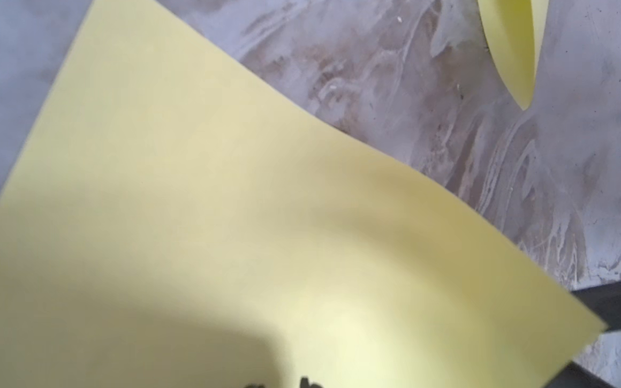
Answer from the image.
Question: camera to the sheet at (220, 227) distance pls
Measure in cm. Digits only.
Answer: 8.2

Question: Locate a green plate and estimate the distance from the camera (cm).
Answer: can't see any green plate

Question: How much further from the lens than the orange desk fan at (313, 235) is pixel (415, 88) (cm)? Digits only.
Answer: orange desk fan not visible

